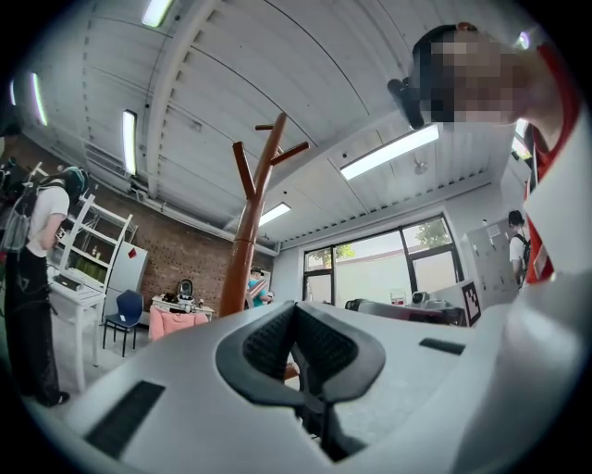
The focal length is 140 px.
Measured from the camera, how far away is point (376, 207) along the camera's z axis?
263.5 centimetres

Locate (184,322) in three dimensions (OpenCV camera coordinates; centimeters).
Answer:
(-112.4, 87.9, 104.7)

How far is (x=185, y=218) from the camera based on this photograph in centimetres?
262.5

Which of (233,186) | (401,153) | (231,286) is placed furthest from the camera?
(233,186)

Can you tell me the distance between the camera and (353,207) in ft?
8.875

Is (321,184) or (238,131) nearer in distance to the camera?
(238,131)

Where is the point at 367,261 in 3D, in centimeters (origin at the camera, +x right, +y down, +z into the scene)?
(160.4, 58.0, 289.3)

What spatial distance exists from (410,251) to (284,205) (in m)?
2.614

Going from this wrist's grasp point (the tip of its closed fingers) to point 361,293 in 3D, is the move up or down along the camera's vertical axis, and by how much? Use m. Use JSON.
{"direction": "down", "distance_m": 1.225}

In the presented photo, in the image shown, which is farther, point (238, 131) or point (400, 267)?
point (400, 267)

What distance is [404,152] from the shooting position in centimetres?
115.0

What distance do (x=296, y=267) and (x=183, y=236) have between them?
301.8cm

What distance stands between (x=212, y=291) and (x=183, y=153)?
2934 mm

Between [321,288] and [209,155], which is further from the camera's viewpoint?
[321,288]

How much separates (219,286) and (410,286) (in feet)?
13.741

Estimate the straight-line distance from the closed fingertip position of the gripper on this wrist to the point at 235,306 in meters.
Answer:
0.105

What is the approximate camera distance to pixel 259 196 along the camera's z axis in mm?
237

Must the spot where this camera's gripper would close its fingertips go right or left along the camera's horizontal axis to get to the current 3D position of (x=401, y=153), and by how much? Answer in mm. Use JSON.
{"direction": "right", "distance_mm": 1144}

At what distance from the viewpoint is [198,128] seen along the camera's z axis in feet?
4.289

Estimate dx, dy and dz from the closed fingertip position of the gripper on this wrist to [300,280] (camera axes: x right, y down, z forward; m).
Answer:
(0.108, 1.182, 3.658)

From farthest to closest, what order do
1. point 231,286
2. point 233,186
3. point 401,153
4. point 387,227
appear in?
point 387,227 > point 233,186 > point 401,153 > point 231,286

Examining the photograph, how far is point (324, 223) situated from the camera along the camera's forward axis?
3348 mm

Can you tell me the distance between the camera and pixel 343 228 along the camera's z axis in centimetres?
317.4

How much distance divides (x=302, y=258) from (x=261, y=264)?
1.247 m

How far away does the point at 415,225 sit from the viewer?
237.5 cm

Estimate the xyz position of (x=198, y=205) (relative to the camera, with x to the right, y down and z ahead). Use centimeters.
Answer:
(-224.0, -70.5, 278.8)

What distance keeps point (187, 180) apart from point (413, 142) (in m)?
3.416
